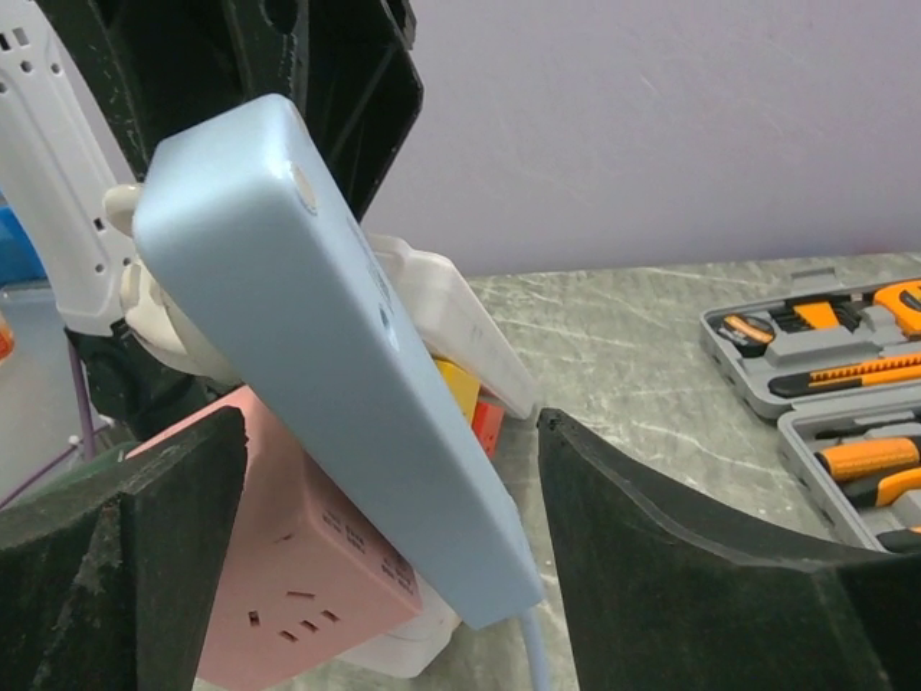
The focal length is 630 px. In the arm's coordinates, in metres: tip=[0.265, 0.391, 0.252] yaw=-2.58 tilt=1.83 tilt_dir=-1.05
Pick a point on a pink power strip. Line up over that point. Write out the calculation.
Pink power strip: pixel (315, 589)
Spot straight below the gripper: (390, 421)
Gap right in the picture ≈ -0.024 m
Gap up in the picture ≈ -0.021 m
Picture right, in the arm's axes = (cos(yaw), sin(yaw)) = (cos(-2.58), sin(-2.58)) = (-0.846, -0.533)
Picture up, in the arm's axes = (-sin(yaw), cos(yaw)) = (0.533, -0.846)
Move = gap right × picture right + gap up × picture up = -0.024 × (-0.846, -0.533) + (-0.021) × (0.533, -0.846) = (0.009, 0.031) m
Goal = tip + move = (0.265, 0.391) + (0.009, 0.031) = (0.274, 0.422) m
Length of the move = √(0.009² + 0.031²) = 0.032 m
Lined up to begin with (within 0.02 m)? 0.032 ≥ 0.02, so no
